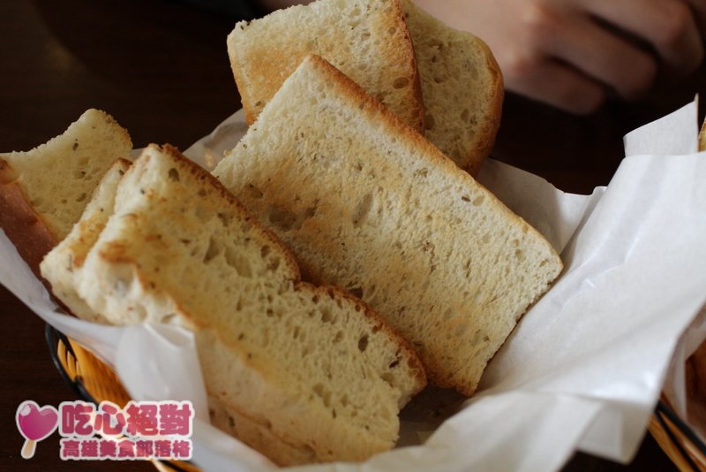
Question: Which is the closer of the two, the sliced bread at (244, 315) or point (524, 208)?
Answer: the sliced bread at (244, 315)

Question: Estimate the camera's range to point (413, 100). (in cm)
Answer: 40.6 centimetres

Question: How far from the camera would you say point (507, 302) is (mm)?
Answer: 374 millimetres

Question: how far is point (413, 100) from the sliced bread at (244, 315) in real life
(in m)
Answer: 0.123 metres

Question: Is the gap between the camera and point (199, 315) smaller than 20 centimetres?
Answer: no

